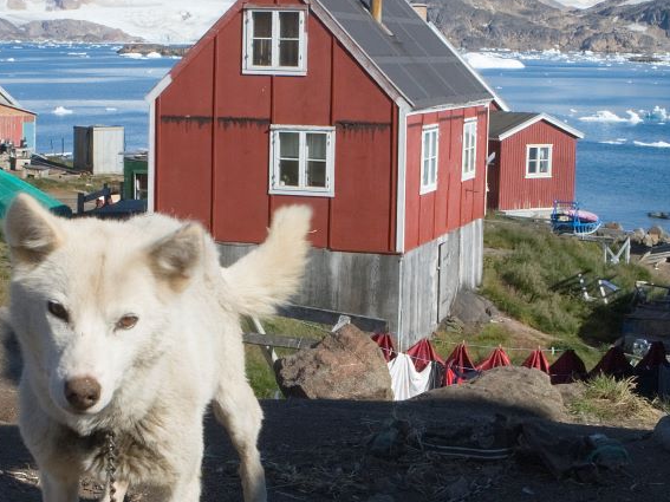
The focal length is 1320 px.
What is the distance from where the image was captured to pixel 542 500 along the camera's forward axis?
23.2 ft

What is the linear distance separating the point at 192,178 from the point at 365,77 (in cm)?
410

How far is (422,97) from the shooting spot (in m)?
25.9

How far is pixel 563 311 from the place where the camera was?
99.4 feet

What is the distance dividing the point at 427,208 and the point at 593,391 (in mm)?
15123

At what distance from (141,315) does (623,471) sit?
4115mm

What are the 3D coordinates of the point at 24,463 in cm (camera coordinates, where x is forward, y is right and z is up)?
(736, -177, -121)

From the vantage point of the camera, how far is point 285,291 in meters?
6.48

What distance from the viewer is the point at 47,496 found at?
482 cm

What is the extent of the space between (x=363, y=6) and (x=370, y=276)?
5.92 m

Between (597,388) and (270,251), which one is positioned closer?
(270,251)

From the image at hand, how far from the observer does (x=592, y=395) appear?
1166cm

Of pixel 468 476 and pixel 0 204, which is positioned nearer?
pixel 468 476

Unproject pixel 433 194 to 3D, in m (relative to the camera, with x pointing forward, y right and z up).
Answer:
(27.14, 1.99, 1.15)

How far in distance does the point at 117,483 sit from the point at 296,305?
2101 centimetres

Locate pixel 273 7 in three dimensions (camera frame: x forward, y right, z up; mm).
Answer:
(25215, -1181, 4642)

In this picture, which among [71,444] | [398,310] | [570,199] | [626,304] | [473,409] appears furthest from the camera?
[570,199]

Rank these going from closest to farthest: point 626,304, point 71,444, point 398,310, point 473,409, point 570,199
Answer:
point 71,444
point 473,409
point 398,310
point 626,304
point 570,199

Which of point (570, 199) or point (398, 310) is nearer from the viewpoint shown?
point (398, 310)

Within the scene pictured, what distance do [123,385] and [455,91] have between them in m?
25.1

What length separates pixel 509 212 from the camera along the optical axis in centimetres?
4559

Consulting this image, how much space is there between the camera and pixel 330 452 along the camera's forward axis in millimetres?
7786

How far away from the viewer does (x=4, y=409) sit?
982 cm
